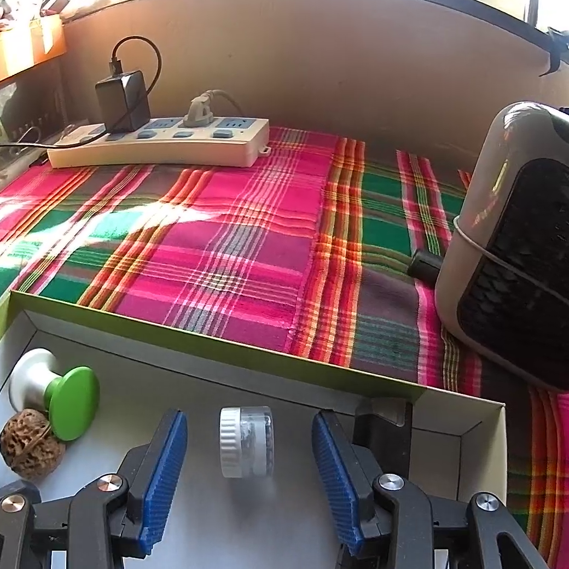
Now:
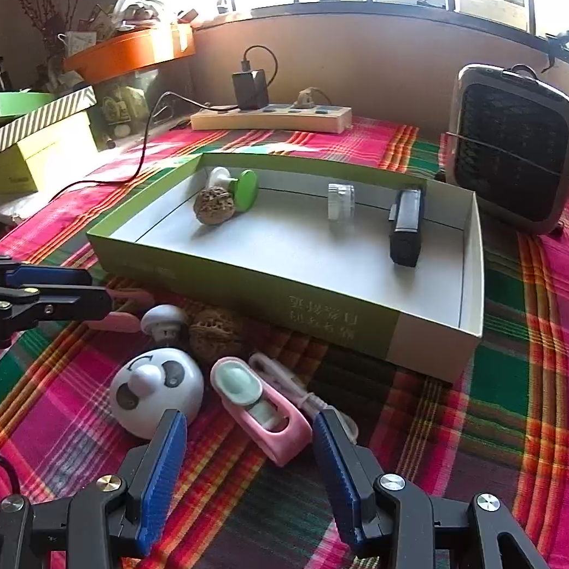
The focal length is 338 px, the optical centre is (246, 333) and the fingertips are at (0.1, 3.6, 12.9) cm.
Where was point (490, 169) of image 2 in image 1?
[520, 306]
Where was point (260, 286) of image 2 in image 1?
out of view
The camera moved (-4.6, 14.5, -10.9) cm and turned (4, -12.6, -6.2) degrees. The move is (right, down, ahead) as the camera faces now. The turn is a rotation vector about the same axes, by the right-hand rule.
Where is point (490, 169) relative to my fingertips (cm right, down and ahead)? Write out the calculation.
Same point in image 1: (520, 306)
Lens distortion: too large to triangulate
Depth by eye: about 19.4 cm
Right of the camera: about 19.6 cm
Down from the camera: about -13.1 cm
From the fingertips = (right, down, depth) - fingertips = (19.6, -13.1, 19.4) - (0.1, 3.6, 12.9) = (19.5, -16.7, 6.5) cm
Between the fingers? no
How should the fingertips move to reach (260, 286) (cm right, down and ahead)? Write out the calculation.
Same point in image 1: out of view, so can't triangulate
Depth by eye: about 15.8 cm
Right of the camera = (x - centre x) * depth / focal length = (260 - 246) * 15.8 / 338 = 0.7 cm
Down from the camera = (y - centre y) * depth / focal length = (286 - 333) * 15.8 / 338 = -2.2 cm
From the fingertips = (right, down, depth) - fingertips = (0.7, -2.2, 15.8) - (0.1, 3.6, 12.9) = (0.6, -5.8, 2.9) cm
Between the fingers? no
